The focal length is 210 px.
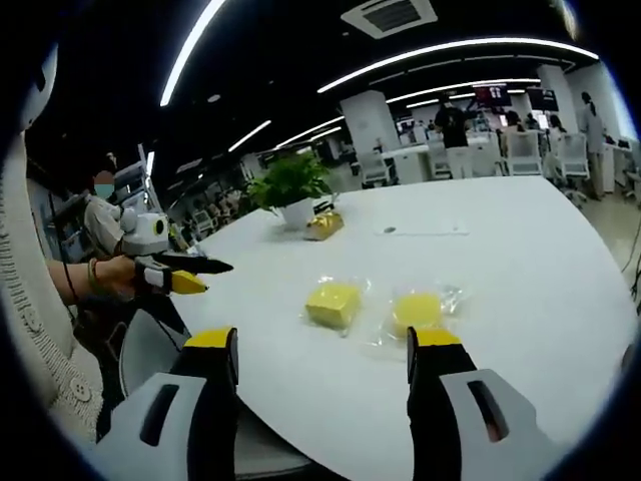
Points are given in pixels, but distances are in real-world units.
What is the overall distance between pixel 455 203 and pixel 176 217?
229.76 inches

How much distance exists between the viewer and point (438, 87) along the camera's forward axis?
3844 mm

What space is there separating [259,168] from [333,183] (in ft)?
6.888

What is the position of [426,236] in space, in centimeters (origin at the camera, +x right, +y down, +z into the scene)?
(29.0, -0.2, 54.1)

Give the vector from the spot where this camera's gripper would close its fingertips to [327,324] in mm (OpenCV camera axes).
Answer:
(-2, 110, 254)

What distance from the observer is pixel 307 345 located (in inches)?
13.56

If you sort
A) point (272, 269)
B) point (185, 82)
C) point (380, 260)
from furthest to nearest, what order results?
point (185, 82), point (272, 269), point (380, 260)

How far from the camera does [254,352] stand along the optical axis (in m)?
0.359

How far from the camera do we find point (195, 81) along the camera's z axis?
7.299 feet

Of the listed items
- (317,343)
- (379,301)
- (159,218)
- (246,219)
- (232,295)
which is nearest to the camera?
(159,218)

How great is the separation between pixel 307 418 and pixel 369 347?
14.8 cm

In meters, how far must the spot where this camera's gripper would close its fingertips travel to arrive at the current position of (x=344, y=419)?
0.190

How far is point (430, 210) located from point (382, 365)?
0.596 meters

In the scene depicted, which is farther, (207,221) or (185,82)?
(207,221)

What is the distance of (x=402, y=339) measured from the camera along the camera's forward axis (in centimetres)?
28.8

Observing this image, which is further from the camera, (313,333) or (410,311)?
(313,333)

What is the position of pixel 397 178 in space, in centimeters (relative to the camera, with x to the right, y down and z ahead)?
(123.6, -97.4, 325.1)

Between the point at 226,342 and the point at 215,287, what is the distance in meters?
0.728

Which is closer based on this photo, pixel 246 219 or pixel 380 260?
pixel 380 260

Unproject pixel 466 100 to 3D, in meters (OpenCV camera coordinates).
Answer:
(3.674, -3.500, 3.595)

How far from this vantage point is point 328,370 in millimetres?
281

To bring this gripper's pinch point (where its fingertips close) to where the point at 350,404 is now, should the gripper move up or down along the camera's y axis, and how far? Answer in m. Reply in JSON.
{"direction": "down", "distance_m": 0.166}

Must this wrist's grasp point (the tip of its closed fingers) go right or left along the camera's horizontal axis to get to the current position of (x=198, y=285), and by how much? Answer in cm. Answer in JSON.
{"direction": "left", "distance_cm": 16.3}

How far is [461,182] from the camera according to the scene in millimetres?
860

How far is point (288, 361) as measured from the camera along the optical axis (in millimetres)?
320

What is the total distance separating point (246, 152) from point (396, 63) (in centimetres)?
445.7

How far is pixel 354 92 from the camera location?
4.615 meters
